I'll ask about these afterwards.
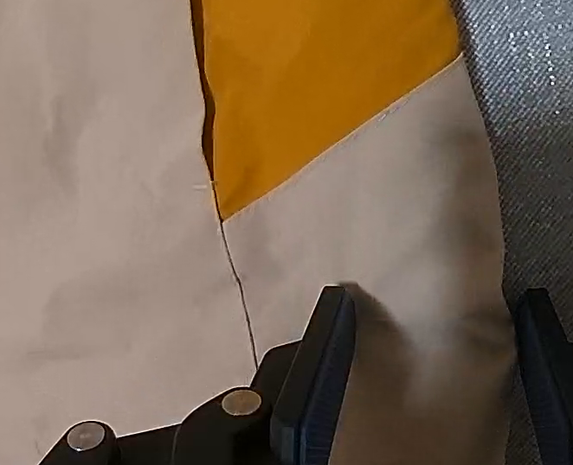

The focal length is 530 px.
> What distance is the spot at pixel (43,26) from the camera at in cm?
15 cm
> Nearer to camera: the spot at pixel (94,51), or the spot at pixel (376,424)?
the spot at pixel (376,424)
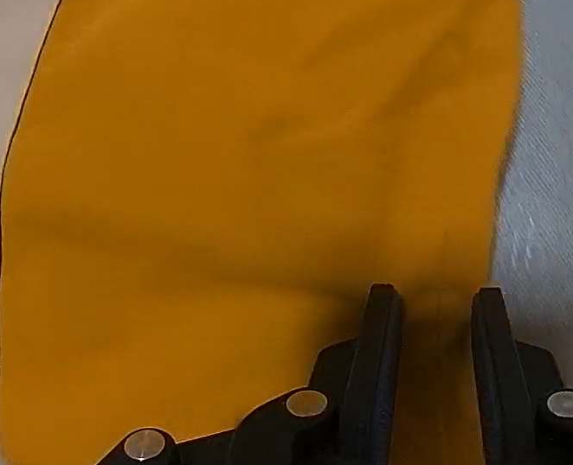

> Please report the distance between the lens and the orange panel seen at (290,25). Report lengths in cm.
14 cm
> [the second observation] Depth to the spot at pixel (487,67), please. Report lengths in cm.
14 cm
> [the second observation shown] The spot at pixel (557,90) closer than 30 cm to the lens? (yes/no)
yes
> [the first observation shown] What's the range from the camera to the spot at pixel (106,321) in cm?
16 cm
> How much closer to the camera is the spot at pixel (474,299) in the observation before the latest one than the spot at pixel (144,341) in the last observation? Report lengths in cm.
3 cm
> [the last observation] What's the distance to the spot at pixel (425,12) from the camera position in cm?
14 cm
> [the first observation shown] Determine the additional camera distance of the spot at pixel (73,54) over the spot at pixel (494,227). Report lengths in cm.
3 cm
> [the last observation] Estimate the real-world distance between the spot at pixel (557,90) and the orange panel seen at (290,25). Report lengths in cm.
9 cm
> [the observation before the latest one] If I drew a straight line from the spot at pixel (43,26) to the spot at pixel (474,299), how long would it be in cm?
15 cm
